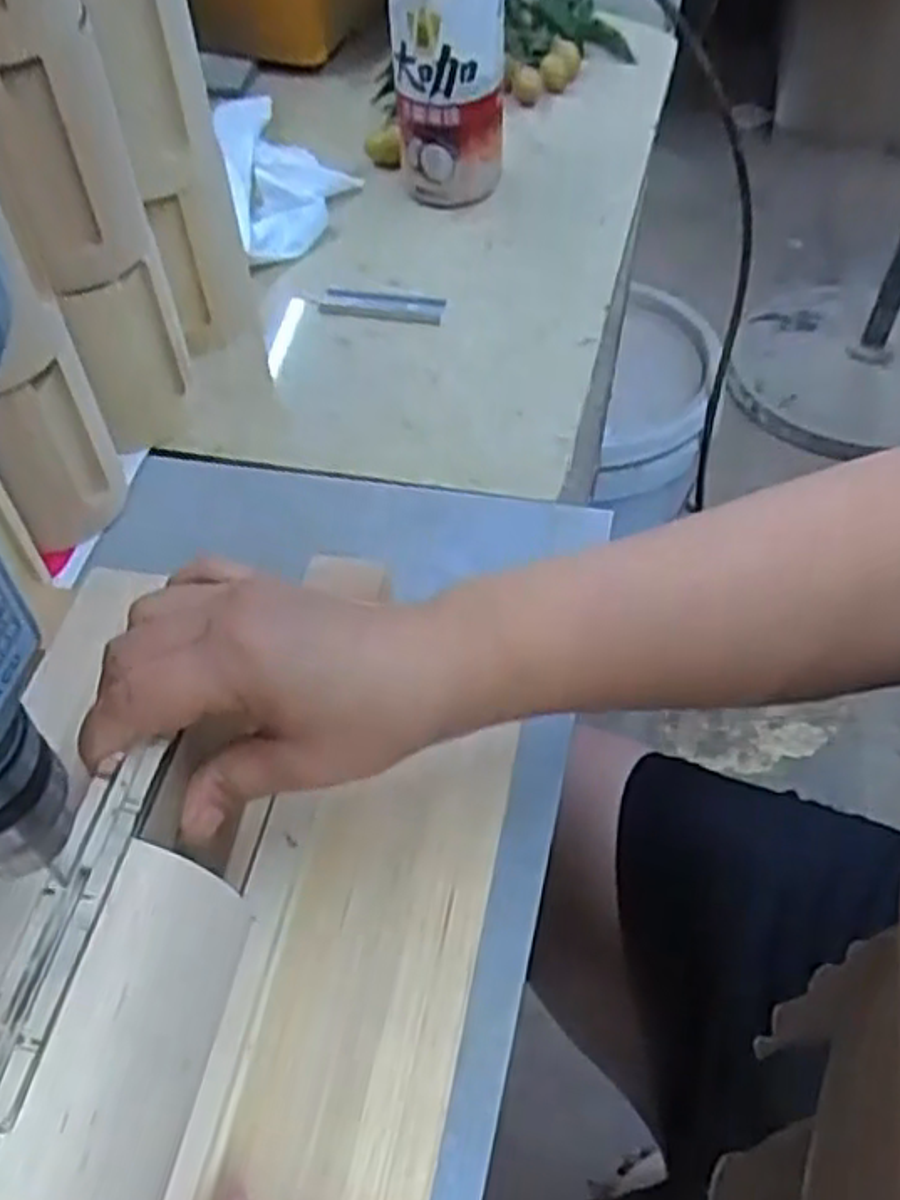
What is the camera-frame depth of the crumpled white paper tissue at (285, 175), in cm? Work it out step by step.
Edge pixels: (258, 95), (298, 260)
Actual span across the view: about 11.7 cm
Span in the image = sqrt((298 - 258)^2 + (260 - 95)^2) = 170 px
Focal length: about 990 px
Distance from the camera = focal length * actual span / span in the image = 990 * 11.7 / 170 = 68.1 cm
